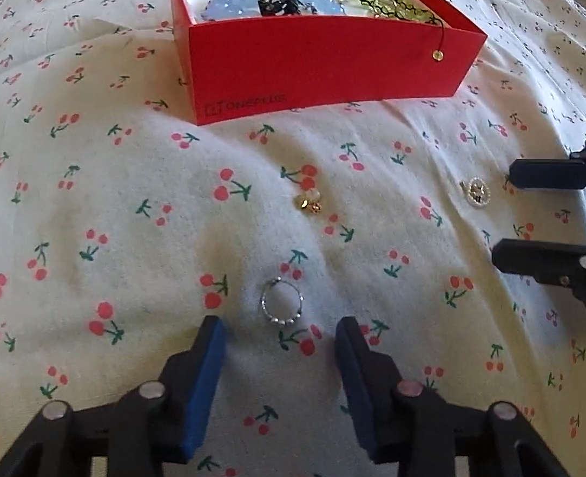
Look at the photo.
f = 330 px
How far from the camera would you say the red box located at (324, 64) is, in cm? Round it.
15 cm.
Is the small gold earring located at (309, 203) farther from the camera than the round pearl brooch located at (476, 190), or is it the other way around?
The round pearl brooch.
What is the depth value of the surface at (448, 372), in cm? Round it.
12 cm.
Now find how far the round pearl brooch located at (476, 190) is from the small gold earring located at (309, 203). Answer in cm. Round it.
10 cm.
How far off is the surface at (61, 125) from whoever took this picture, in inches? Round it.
5 in.
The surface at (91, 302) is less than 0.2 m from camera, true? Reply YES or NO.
YES.
